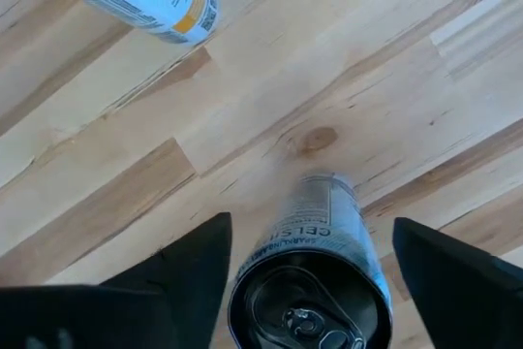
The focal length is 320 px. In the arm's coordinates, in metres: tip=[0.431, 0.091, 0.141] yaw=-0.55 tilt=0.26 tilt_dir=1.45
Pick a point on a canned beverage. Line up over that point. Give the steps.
Canned beverage: pixel (311, 295)
Spot straight below the gripper: (321, 227)
Gap right in the picture ≈ -0.002 m
Gap up in the picture ≈ -0.015 m
Picture right, in the arm's axes = (cos(yaw), sin(yaw)) = (cos(-0.55), sin(-0.55)) = (0.853, -0.523)
Picture up, in the arm's axes = (-sin(yaw), cos(yaw)) = (0.523, 0.853)
Move = gap right · picture right + gap up · picture up = -0.002 · (0.853, -0.523) + (-0.015) · (0.523, 0.853) = (-0.010, -0.012) m
New position = tip + move = (0.431, 0.091) + (-0.010, -0.012) = (0.421, 0.079) m
Distance to move = √((-0.010)² + (-0.012)²) = 0.016 m
Lined up already (within 0.02 m)? 0.016 < 0.02, so yes
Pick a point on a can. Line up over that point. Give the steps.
Can: pixel (178, 19)
Spot straight below the gripper: (321, 227)
Gap right in the picture ≈ -0.093 m
Gap up in the picture ≈ 0.104 m
Picture right, in the arm's axes = (cos(yaw), sin(yaw)) = (cos(-0.55), sin(-0.55)) = (0.853, -0.523)
Picture up, in the arm's axes = (-sin(yaw), cos(yaw)) = (0.523, 0.853)
Move = gap right · picture right + gap up · picture up = -0.093 · (0.853, -0.523) + 0.104 · (0.523, 0.853) = (-0.025, 0.137) m
New position = tip + move = (0.431, 0.091) + (-0.025, 0.137) = (0.406, 0.228) m
Distance to move = √((-0.025)² + 0.137²) = 0.139 m
Lined up already (within 0.02 m)? 0.139 ≥ 0.02, so no
